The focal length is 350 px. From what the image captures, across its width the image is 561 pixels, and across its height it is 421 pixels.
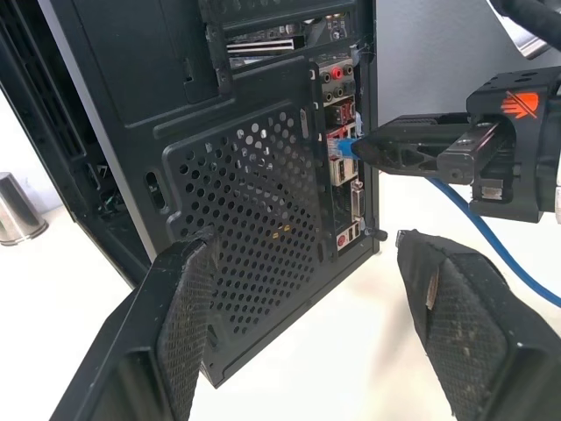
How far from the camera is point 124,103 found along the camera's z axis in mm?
144

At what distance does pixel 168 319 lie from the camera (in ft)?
0.21

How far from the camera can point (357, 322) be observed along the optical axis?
266 millimetres

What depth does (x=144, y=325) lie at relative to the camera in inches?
2.42

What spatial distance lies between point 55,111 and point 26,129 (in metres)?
0.04

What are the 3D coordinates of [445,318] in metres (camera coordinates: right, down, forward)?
(0.036, 0.023, 0.075)

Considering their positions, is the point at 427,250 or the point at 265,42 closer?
the point at 427,250

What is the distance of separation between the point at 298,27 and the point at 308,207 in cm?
11.4

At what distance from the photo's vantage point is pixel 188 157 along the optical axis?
6.73 inches

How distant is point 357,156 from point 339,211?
0.210 feet

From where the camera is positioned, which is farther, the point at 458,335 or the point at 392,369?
the point at 392,369

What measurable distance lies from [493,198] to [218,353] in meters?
0.18

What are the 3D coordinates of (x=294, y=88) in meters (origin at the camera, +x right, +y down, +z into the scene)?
(0.008, -0.073, 0.204)

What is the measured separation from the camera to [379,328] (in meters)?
0.26

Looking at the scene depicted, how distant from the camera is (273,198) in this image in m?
0.22

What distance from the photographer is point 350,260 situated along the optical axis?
0.31m

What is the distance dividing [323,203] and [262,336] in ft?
0.35

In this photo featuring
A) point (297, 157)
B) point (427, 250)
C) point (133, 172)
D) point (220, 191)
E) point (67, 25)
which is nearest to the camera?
point (427, 250)

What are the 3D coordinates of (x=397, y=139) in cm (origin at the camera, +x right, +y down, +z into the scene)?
(6.2, -3.8, 18.4)

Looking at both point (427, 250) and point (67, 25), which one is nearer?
point (427, 250)

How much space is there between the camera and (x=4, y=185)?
0.43 metres

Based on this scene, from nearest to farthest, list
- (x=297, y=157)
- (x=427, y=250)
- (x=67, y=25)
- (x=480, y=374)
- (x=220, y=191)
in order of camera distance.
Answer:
(x=480, y=374) → (x=427, y=250) → (x=67, y=25) → (x=220, y=191) → (x=297, y=157)

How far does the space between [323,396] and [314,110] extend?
7.20 inches
